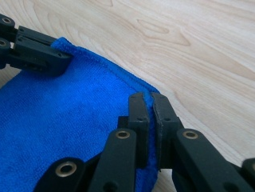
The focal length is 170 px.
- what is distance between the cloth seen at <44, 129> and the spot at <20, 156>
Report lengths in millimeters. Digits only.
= 21
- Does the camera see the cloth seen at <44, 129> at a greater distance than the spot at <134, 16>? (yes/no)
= no
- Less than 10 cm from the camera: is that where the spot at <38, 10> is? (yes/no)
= no
